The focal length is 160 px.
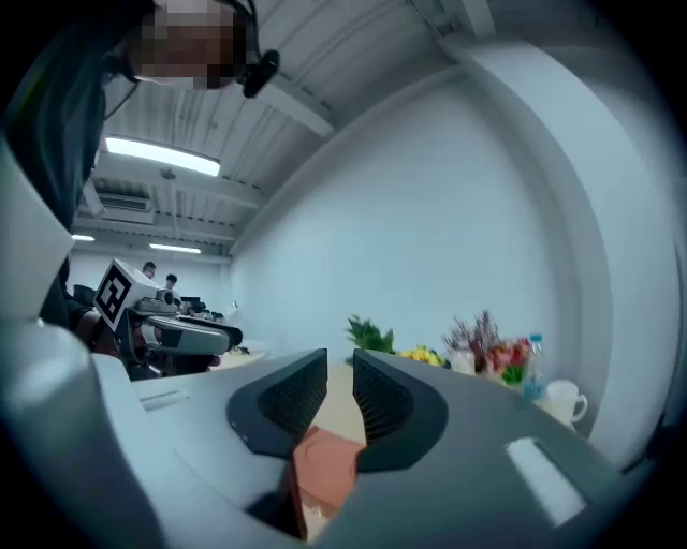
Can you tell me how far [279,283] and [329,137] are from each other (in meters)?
1.773

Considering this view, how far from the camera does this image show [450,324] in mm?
752

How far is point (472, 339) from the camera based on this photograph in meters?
0.399

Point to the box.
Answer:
(329,460)

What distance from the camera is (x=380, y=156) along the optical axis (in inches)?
41.76

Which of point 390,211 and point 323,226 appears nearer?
point 390,211

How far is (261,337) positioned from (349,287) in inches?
84.40

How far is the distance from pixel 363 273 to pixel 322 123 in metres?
1.421

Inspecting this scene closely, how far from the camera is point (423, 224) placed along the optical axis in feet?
2.873

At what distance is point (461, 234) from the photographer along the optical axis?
73.3 centimetres

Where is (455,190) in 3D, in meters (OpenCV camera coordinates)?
(0.630, -0.457, 0.738)

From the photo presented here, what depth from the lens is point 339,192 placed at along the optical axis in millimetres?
1348

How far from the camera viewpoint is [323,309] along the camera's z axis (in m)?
1.456

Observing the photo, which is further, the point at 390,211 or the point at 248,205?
the point at 248,205

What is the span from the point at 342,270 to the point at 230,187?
7.597ft

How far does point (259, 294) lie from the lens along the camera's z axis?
255.0 centimetres

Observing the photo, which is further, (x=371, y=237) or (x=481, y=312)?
(x=371, y=237)

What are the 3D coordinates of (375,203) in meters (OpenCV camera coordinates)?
(0.235, -0.499, 1.106)
